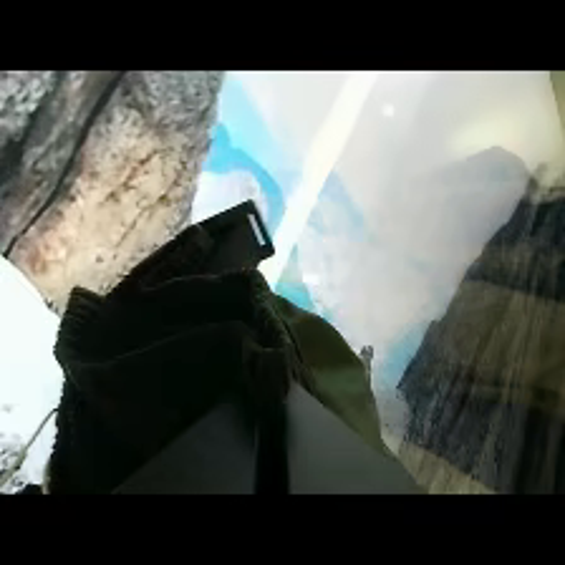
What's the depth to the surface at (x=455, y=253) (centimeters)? roughly 53.3cm
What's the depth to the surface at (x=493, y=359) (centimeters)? roughly 60.1cm
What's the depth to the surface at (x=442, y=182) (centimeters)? roughly 50.7cm
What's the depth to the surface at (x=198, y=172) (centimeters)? roughly 30.5cm
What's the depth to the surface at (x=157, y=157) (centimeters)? roughly 28.5cm
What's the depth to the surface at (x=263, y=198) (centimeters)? roughly 34.3cm
